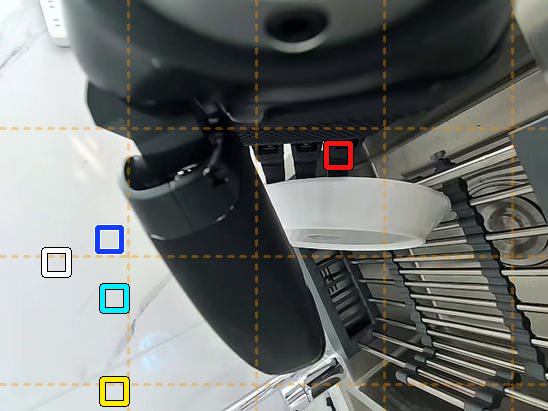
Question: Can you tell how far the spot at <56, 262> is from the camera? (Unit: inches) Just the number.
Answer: 15.5

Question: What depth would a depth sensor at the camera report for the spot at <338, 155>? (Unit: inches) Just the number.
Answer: 5.7

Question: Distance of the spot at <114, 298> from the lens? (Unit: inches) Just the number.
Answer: 16.1

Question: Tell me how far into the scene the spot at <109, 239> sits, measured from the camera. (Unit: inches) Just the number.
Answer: 16.6

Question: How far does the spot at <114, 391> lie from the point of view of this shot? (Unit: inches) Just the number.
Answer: 15.3

